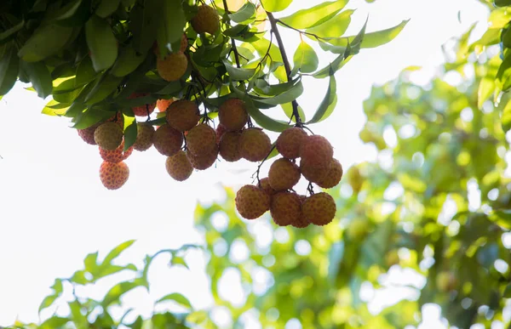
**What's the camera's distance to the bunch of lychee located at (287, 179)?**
Approximately 836mm

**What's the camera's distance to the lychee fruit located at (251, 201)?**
Approximately 849mm

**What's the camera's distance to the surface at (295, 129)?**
Approximately 815mm

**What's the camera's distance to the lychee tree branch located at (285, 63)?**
Approximately 827mm

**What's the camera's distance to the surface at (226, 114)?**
Approximately 802mm

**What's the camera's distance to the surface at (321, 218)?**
Approximately 839mm

